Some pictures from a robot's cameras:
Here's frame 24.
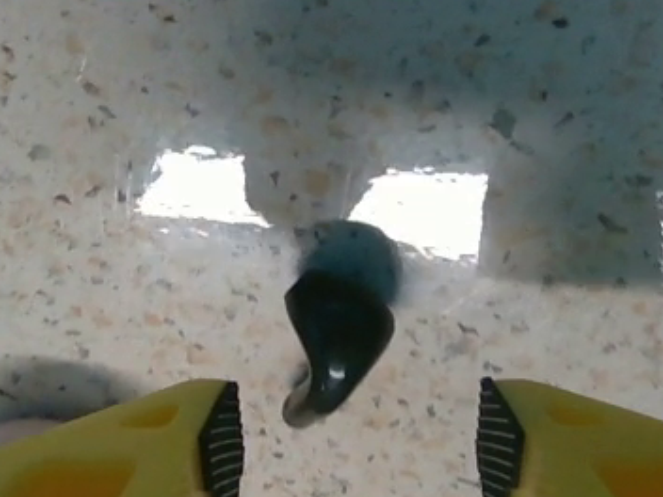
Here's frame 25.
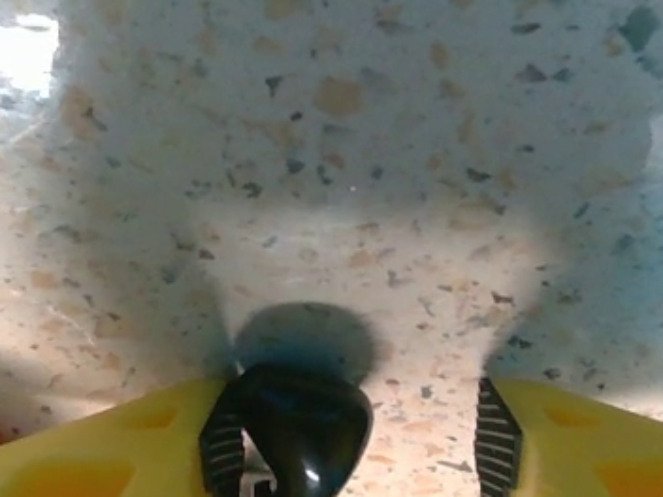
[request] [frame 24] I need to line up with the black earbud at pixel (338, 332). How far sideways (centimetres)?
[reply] left: 0.3 centimetres
